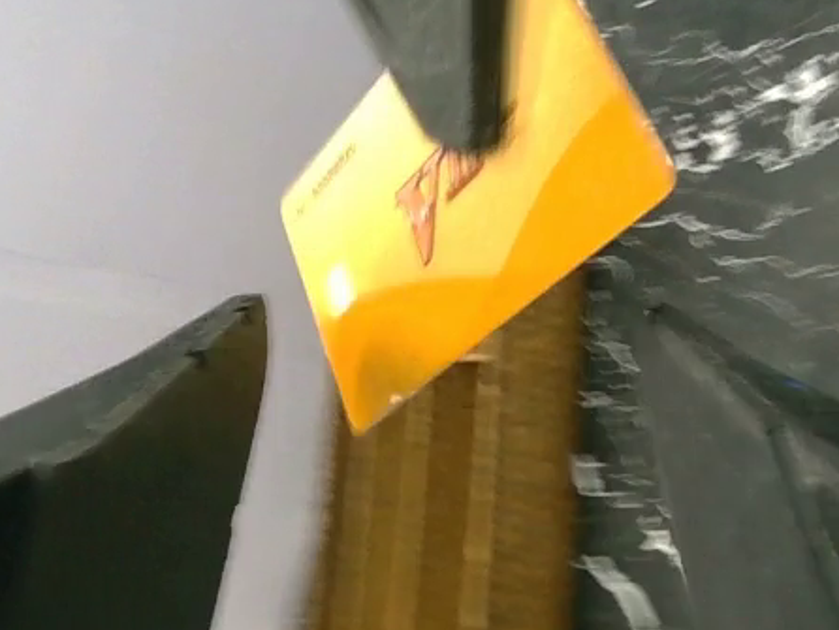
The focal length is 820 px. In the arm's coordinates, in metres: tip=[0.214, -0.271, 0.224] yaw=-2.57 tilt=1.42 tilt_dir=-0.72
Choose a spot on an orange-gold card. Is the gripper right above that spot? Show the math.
Orange-gold card: at (435, 234)
Where the gripper would land: (450, 314)
Gap right in the picture ~ 0.013 m
Gap up in the picture ~ 0.011 m
Picture right, in the arm's axes = (cos(yaw), sin(yaw)) = (cos(-2.57), sin(-2.57)) = (-0.841, -0.541)
Picture up, in the arm's axes = (-sin(yaw), cos(yaw)) = (0.541, -0.841)
Move = gap right * picture right + gap up * picture up = 0.013 * (-0.841, -0.541) + 0.011 * (0.541, -0.841) = (-0.005, -0.016) m
New position = tip + move = (0.214, -0.271) + (-0.005, -0.016) = (0.209, -0.287) m
Distance to move = sqrt((-0.005)**2 + (-0.016)**2) = 0.017 m
Lined up (within 0.02 m)? 0.017 < 0.02, so yes
